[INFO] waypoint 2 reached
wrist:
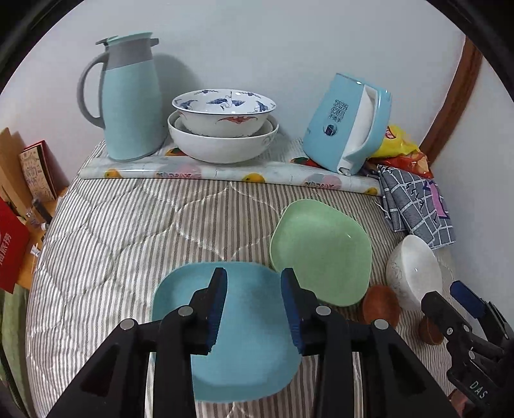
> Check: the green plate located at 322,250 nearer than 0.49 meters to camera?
Yes
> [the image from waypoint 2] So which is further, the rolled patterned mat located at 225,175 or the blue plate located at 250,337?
The rolled patterned mat
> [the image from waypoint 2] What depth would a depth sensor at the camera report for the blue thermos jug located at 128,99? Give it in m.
Approx. 0.225 meters
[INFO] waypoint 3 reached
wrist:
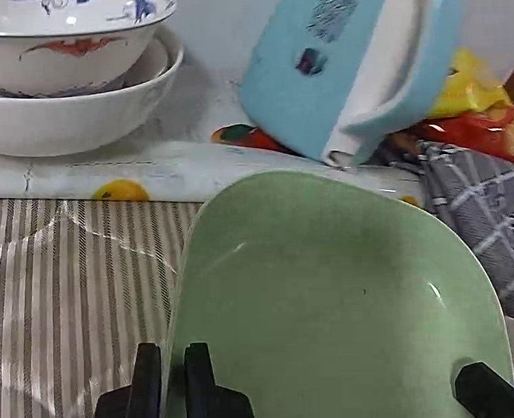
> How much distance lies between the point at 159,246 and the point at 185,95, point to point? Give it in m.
Approx. 0.177 meters
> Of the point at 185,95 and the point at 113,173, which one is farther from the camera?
The point at 185,95
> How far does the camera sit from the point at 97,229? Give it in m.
Approx. 0.249 meters
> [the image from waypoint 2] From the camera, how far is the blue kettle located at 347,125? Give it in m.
Approx. 0.296 meters
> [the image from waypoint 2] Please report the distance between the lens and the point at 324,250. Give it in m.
Approx. 0.270 meters
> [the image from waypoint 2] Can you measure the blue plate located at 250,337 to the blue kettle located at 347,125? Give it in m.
Approx. 0.362 meters
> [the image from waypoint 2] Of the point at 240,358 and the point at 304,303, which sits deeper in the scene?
The point at 240,358
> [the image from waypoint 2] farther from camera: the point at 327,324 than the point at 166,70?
No
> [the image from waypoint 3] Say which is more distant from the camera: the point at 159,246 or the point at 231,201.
The point at 159,246
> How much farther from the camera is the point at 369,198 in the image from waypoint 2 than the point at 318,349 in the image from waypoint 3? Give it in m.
0.215 meters
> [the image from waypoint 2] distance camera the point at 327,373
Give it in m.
Approx. 0.045 meters
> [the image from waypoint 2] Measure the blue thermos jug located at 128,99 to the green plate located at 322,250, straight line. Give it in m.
Approx. 0.386 meters
